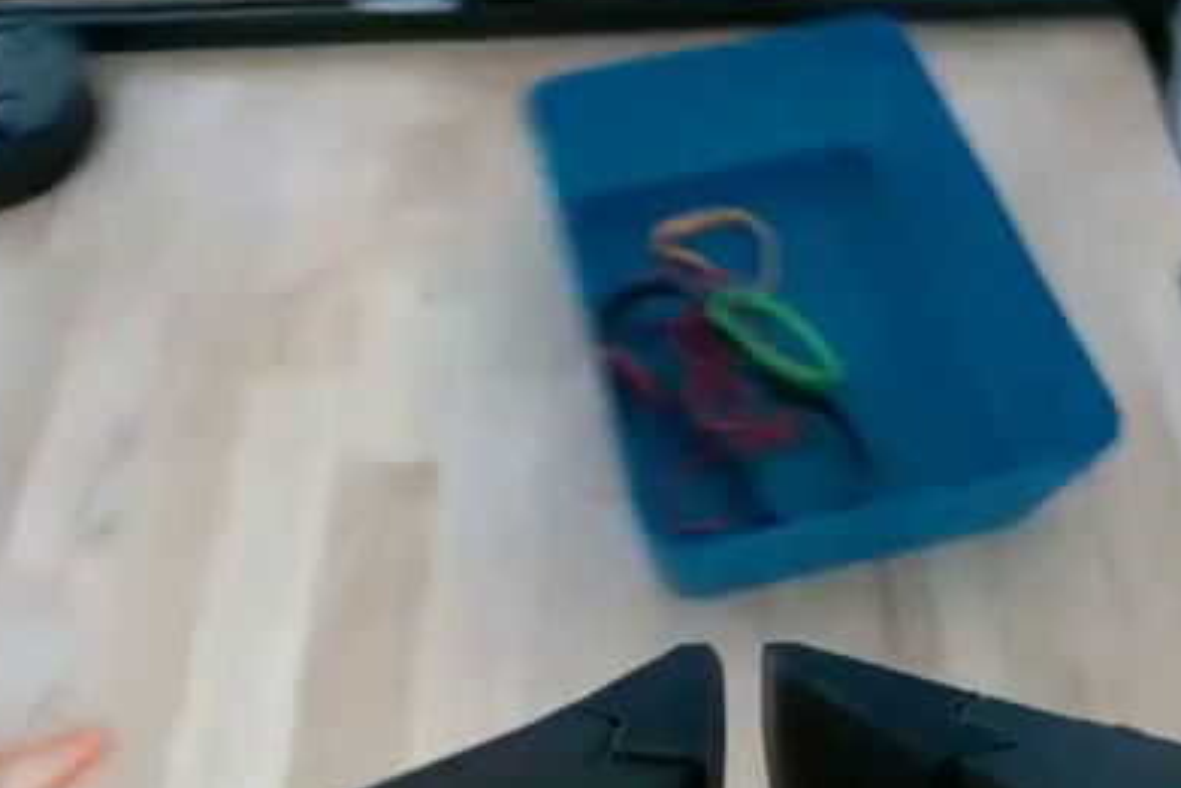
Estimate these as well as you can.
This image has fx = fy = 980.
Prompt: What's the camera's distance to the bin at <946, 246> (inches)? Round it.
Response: 19 inches.

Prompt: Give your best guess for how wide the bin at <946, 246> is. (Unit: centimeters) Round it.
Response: 19 centimeters.

